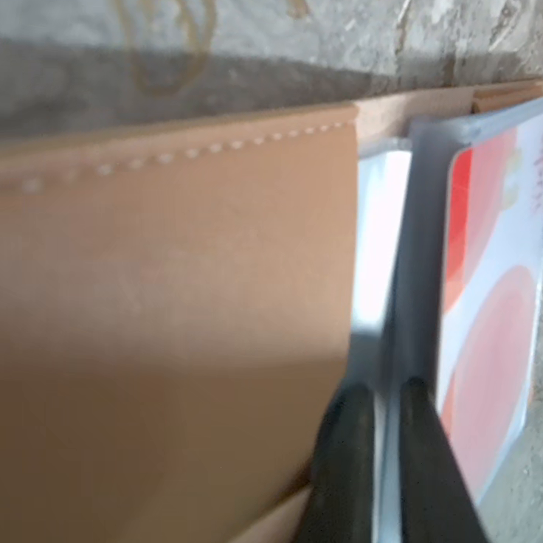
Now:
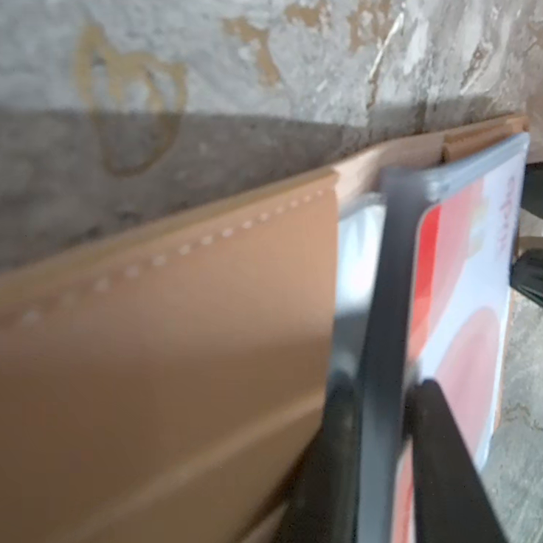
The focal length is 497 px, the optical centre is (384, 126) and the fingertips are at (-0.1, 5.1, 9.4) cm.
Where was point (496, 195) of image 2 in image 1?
[529, 148]
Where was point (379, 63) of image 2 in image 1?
[407, 9]
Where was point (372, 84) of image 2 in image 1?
[401, 29]
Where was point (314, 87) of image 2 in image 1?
[343, 25]
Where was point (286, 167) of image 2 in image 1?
[313, 101]
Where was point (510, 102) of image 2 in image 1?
[539, 65]
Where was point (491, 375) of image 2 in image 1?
[527, 340]
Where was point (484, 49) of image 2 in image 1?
[512, 6]
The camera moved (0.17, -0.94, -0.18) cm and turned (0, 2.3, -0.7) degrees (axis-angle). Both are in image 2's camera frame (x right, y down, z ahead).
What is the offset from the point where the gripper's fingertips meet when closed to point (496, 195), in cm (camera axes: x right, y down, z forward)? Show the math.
Match in image 1: (529, 148)
Lens distortion: small, but non-square pixels can throw off triangulation
Depth ≈ 11.3 cm
Right of the camera = (x - centre x) × depth / focal length = (496 - 384) × 11.3 / 497 = 2.5 cm
Down from the camera = (y - centre y) × depth / focal length = (195 - 126) × 11.3 / 497 = 1.6 cm
Offset = (right, down, depth) - fingertips = (2.5, 1.6, 11.3) - (-0.1, 5.1, 9.4) = (2.6, -3.5, 1.9) cm
Would closing now pinch that exact spot? no
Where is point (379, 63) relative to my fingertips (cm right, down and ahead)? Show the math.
Match in image 1: (407, 9)
Lens distortion: small
Without the rotation = (407, 9) rotated by (0, -2.3, 0.7) degrees = (388, 9)
Disparity in y = 9 - 63 = -54 px
Pixels from centre = 9 - 126 = -117 px
Depth = (focal length × move down - pixels from centre × move ahead) / disparity = (497 × (-0.94) - (-117) × (-0.18)) / (-54) = (-467.18 - 21.06) / (-54) = -488.24 / (-54) = 9.0 cm
Right of the camera = (x - centre x) × depth / focal length = (379 - 384) × 9.0 / 497 = -0.1 cm
Down from the camera = (y - centre y) × depth / focal length = (63 - 126) × 9.0 / 497 = -1.1 cm
Offset = (right, down, depth) - fingertips = (-0.1, -1.1, 9.0) - (-0.1, 5.1, 9.4) = (0.0, -6.2, -0.4) cm
Would closing now pinch that exact spot? no
